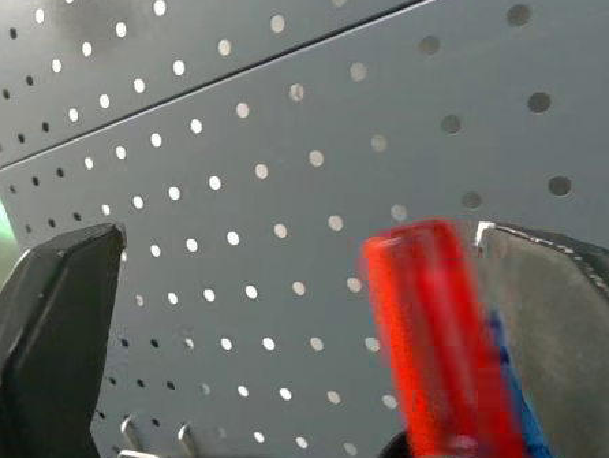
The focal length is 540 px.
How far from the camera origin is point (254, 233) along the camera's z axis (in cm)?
21.1

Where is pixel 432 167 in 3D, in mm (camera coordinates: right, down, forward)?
(40, -20, 175)

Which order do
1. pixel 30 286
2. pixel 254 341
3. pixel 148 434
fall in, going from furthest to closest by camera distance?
pixel 148 434 > pixel 254 341 > pixel 30 286

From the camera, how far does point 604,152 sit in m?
0.154

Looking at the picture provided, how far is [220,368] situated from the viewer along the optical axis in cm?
24.3

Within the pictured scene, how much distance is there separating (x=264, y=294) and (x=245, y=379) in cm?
4.5

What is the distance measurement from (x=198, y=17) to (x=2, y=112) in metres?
0.135

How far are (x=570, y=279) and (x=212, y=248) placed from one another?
161 millimetres

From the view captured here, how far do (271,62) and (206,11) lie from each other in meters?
0.032

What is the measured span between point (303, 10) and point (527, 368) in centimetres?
13.2

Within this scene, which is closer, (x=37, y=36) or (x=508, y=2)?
(x=508, y=2)

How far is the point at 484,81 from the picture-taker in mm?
161

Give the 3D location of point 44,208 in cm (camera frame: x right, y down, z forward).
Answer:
(-13.4, -1.0, 26.6)

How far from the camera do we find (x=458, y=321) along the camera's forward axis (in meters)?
0.103

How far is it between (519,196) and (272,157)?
84mm

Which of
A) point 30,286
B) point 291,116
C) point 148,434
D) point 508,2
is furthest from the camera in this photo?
point 148,434

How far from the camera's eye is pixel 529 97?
157mm

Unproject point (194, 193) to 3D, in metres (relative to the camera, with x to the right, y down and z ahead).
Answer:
(-0.045, -0.015, 0.218)

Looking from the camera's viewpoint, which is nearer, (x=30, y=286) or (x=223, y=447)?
(x=30, y=286)

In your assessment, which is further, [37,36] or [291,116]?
[37,36]

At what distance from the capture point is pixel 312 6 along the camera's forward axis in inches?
6.88

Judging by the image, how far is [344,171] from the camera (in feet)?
0.615

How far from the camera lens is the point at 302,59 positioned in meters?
0.182
